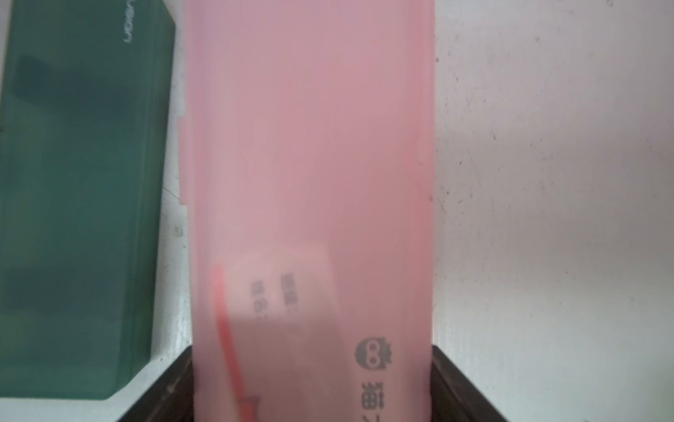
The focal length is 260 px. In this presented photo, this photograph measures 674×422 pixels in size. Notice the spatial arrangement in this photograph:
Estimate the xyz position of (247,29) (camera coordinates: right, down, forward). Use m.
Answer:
(-0.030, -0.056, 0.086)

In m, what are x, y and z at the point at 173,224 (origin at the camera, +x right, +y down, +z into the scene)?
(-0.094, 0.007, 0.147)

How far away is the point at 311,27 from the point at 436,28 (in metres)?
0.126

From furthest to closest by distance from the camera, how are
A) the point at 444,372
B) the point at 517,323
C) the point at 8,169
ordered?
the point at 517,323
the point at 8,169
the point at 444,372

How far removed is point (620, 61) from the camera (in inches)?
7.61

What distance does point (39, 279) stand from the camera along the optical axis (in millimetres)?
119

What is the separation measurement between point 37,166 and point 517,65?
0.283 m

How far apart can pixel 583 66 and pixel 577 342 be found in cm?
16.9

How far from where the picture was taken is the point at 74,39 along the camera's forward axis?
0.126 metres

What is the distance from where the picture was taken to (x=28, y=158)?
12.1 centimetres

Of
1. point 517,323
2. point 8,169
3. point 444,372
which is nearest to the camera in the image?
point 444,372

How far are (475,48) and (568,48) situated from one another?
0.217ft

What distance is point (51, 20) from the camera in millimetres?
125

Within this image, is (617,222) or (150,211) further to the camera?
(617,222)

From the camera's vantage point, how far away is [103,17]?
0.422 feet

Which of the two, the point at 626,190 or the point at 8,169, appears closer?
the point at 8,169

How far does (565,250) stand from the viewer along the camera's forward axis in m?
0.178

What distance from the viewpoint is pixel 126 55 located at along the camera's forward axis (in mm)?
129

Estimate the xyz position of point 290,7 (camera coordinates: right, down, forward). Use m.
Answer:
(-0.016, -0.063, 0.087)

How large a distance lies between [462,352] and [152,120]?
21.5 cm

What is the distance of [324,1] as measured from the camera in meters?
0.090

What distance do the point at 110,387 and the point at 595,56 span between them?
0.342 metres
